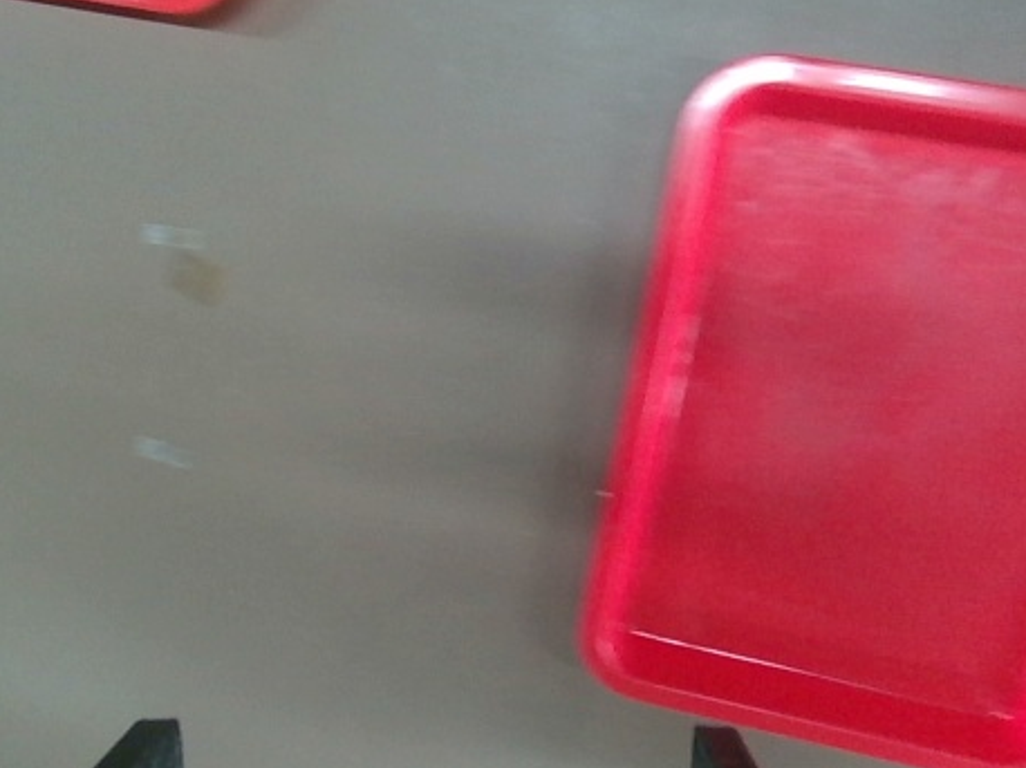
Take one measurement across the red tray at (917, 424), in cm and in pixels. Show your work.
Actual span ≈ 33.2 cm
Opposite edges: (854, 748), (986, 85)
Span in pixels = √((986 - 854)² + (748 - 85)²) = 676 px
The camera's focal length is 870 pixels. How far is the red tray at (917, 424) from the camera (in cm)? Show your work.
Depth = focal length · actual span / span in pixels = 870 · 33.2 / 676 = 42.7 cm
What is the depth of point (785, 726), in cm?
46.6
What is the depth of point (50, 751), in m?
0.627
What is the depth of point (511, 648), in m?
0.521
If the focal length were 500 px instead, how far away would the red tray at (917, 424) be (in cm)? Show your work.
Depth = focal length · actual span / span in pixels = 500 · 33.2 / 676 = 24.6 cm
